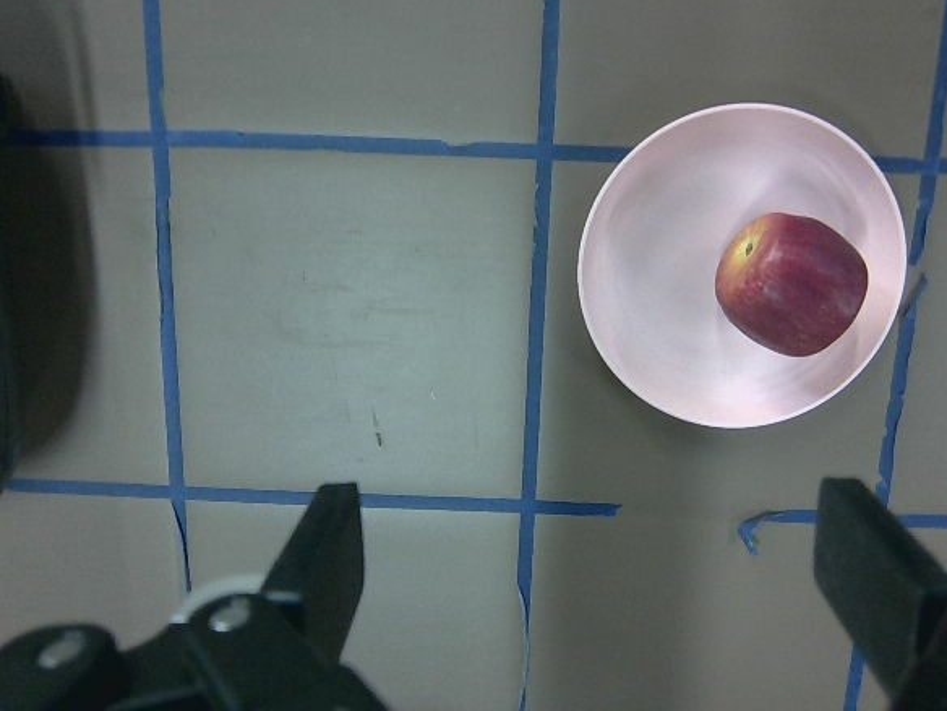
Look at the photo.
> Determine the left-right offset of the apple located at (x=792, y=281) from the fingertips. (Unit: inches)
Something like 4.8 inches right.
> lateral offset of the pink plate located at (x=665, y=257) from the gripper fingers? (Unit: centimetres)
About 6.5 centimetres right, I think.
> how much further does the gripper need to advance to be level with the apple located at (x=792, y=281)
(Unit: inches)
It's 10.0 inches.
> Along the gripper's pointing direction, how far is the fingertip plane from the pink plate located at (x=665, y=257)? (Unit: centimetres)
Something like 32.8 centimetres.
